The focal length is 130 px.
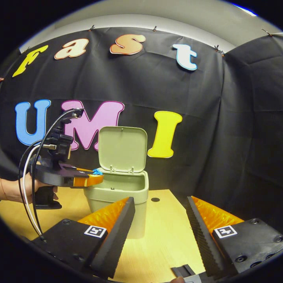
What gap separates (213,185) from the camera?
0.654 m

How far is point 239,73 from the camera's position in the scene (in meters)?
0.507

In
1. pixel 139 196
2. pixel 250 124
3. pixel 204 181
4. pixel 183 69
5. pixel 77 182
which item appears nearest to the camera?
pixel 77 182

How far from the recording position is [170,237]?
0.335 m

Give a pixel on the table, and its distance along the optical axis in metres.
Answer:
(164, 236), 0.346 metres

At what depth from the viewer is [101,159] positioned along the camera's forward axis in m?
0.485

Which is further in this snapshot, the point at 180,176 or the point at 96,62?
the point at 180,176

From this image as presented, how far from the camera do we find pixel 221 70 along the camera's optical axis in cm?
61.9

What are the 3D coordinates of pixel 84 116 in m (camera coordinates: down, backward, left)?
(-0.147, -0.592, 0.297)

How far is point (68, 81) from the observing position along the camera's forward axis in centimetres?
53.7

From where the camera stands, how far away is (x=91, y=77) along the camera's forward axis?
0.557m

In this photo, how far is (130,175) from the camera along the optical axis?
19.13 inches

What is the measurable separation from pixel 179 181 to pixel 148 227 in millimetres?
451

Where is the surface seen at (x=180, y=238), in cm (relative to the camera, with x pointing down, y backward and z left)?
(41.3, -32.4, -12.6)

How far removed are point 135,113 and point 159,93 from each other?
179 millimetres

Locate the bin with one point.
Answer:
(122, 187)

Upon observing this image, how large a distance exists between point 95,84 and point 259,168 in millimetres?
972

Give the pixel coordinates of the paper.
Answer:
(97,172)

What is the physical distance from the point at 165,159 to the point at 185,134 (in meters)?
0.201

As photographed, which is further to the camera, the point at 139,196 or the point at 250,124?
the point at 250,124
